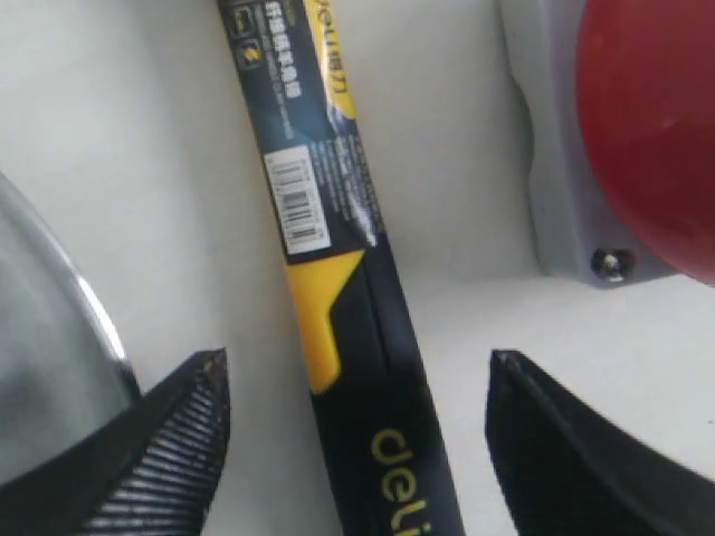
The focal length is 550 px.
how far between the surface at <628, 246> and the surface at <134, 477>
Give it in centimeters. Straight line: 11.2cm.
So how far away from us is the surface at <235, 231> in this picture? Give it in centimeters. Around 14.3cm.
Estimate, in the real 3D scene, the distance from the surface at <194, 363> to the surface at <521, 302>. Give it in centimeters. Somewhere around 9.4cm.
